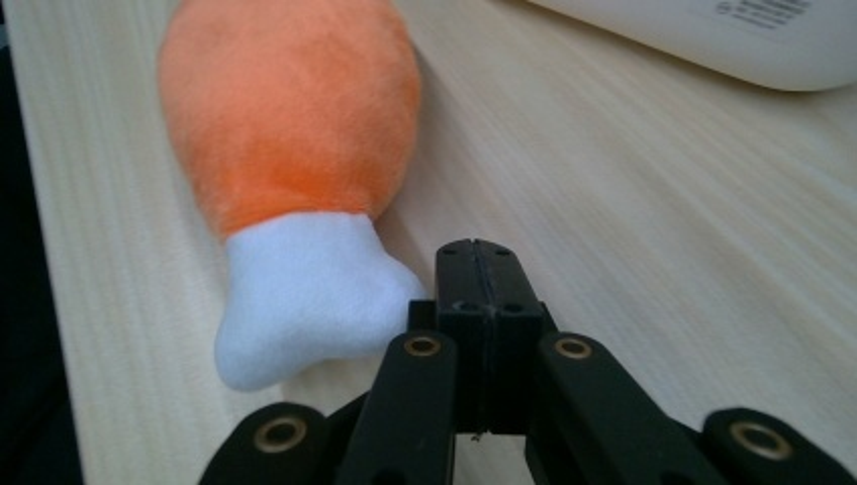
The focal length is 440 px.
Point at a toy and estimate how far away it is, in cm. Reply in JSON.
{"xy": [290, 75], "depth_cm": 11.3}
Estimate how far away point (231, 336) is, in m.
0.099
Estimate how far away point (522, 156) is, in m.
0.150
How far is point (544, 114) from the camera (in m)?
0.157
